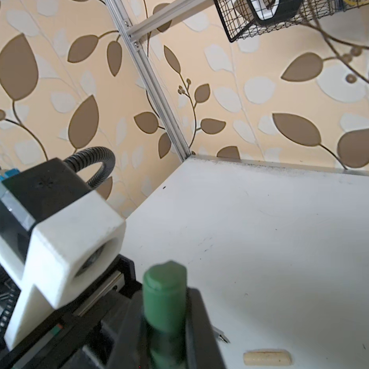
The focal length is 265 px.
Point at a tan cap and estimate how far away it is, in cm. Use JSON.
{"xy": [267, 357], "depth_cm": 34.3}
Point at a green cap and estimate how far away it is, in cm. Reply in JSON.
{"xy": [164, 291], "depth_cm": 7.5}
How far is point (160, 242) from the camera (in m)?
0.633
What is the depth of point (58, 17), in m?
0.717
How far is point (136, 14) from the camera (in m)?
0.776
